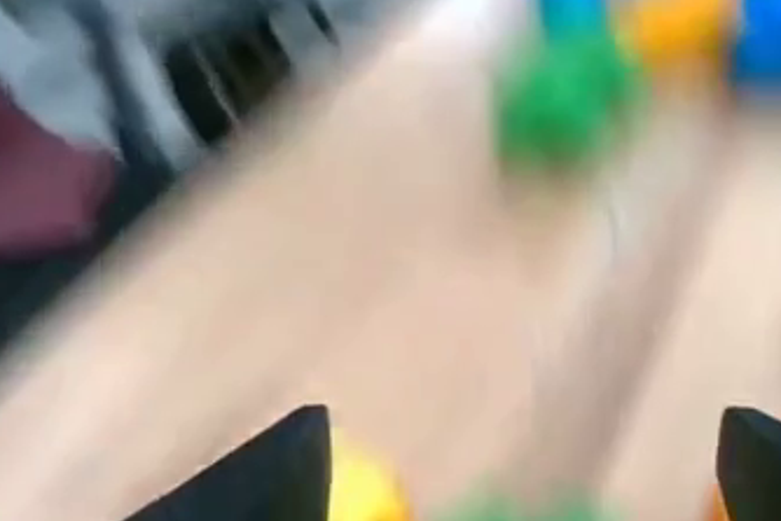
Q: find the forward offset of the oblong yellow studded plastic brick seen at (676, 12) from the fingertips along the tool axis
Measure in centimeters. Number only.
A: 24.1
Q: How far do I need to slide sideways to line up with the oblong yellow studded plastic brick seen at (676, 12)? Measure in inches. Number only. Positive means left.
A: -3.1
